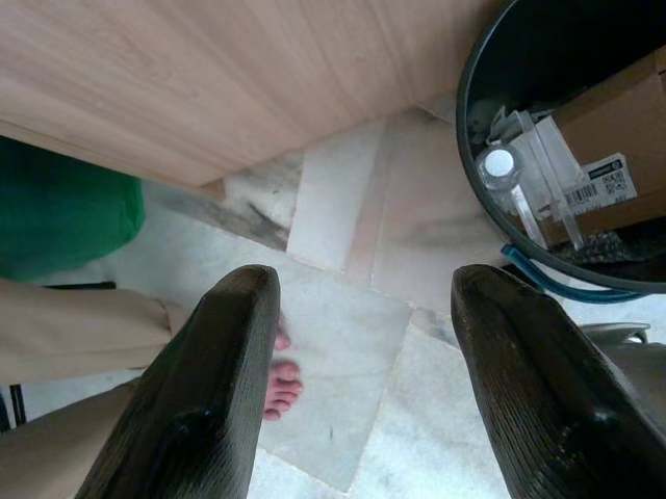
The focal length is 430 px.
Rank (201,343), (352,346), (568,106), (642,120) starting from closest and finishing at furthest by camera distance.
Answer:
(201,343) < (642,120) < (568,106) < (352,346)

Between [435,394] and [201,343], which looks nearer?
[201,343]

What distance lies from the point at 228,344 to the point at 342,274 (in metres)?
0.595

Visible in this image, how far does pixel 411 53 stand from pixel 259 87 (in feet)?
0.534

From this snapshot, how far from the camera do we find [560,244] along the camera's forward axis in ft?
1.575

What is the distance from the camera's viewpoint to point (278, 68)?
399 mm

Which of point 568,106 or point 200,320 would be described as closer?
point 200,320

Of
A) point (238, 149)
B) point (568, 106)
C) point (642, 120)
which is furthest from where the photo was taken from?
point (238, 149)

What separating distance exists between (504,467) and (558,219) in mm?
464

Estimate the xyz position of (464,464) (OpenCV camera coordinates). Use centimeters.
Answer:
(17.8, 30.1, 58.7)

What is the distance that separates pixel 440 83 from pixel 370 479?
564mm

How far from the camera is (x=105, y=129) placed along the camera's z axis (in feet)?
1.360

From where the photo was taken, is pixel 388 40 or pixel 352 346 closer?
pixel 388 40

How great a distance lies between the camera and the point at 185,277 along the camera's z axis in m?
0.750

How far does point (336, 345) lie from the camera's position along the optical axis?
0.652 metres

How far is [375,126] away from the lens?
66.0 centimetres

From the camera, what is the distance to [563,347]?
6.2 cm

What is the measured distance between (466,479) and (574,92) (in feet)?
1.695

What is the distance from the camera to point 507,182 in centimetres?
44.4

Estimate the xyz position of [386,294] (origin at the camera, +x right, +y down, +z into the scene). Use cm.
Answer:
(7.5, 7.0, 63.7)

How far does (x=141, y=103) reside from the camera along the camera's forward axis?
0.389 meters

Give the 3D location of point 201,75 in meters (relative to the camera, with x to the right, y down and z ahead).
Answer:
(-0.121, -0.155, 0.376)

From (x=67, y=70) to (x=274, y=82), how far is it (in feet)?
0.580
